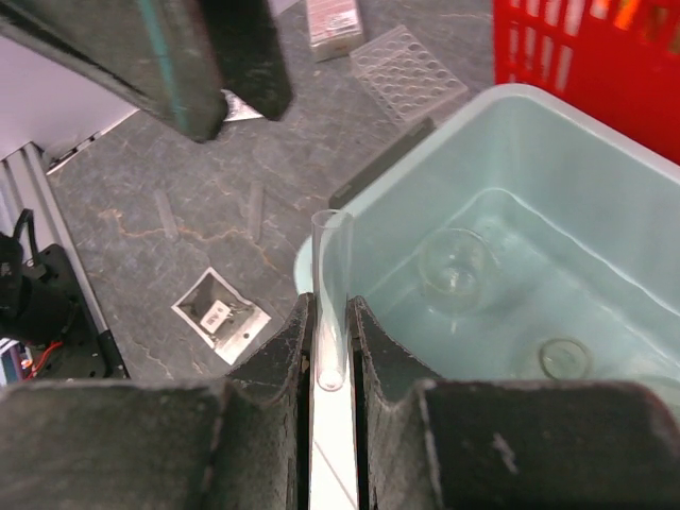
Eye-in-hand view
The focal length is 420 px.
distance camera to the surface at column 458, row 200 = 35 cm
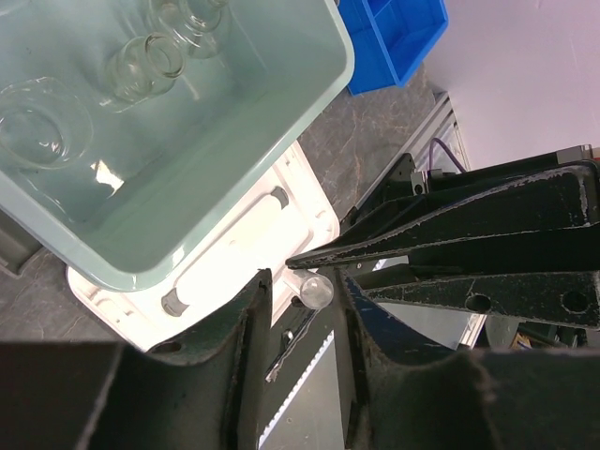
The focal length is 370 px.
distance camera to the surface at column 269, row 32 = 36 cm
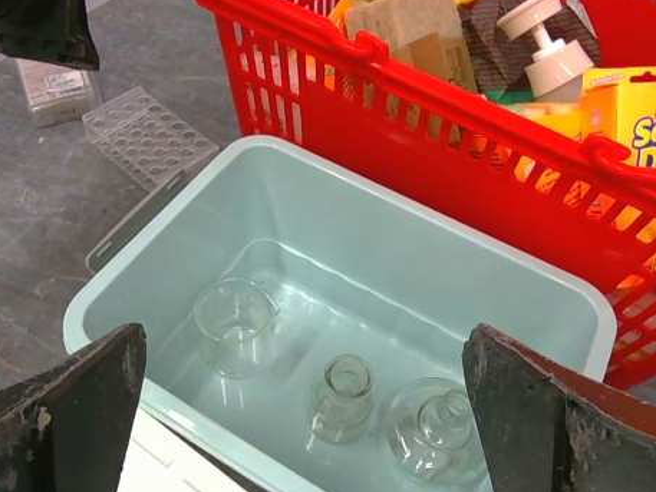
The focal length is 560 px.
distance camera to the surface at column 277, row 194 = 45 cm
